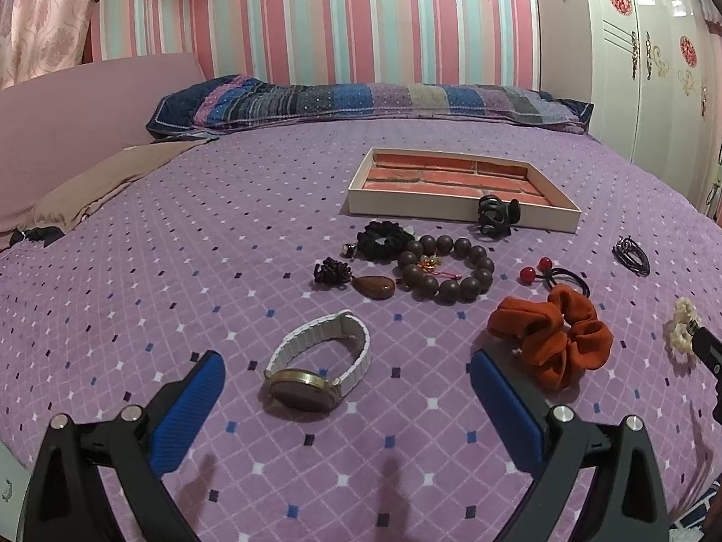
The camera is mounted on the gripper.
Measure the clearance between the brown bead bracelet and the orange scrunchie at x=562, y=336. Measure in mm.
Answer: Around 49 millimetres
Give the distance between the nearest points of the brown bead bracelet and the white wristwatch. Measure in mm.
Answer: Around 64 millimetres
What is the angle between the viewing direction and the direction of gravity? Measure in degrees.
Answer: Around 53°
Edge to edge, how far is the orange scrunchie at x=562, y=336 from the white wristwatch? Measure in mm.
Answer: Around 84 millimetres
